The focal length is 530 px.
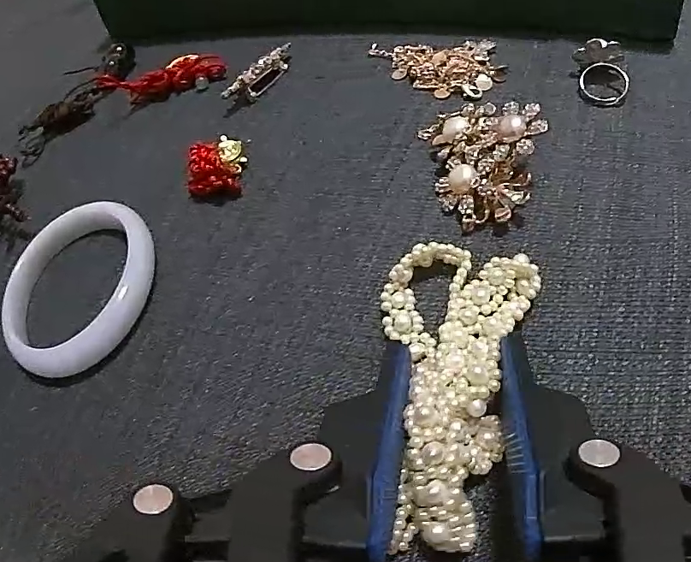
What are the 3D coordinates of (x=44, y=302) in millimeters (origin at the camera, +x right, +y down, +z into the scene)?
(-115, 11, 176)

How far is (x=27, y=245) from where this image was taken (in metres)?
0.20

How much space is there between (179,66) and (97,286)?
116 mm

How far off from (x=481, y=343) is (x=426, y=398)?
0.065 feet

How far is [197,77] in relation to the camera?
8.93 inches

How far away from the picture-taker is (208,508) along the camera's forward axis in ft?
0.26

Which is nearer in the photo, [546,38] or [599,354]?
[599,354]

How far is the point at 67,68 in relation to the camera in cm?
29.0

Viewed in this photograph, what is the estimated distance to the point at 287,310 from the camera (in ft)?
0.50

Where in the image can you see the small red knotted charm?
[215,166]

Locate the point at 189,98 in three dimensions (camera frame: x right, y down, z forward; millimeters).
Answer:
(-76, -82, 228)

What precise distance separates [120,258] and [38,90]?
195mm

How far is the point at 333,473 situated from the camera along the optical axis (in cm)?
8.0

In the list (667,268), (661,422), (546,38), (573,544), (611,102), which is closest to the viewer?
(573,544)

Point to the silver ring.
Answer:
[602, 76]

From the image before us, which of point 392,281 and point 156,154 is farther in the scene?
point 156,154

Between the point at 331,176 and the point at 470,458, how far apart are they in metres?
0.10

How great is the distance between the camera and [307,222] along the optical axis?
168 millimetres

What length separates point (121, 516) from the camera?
0.07 metres
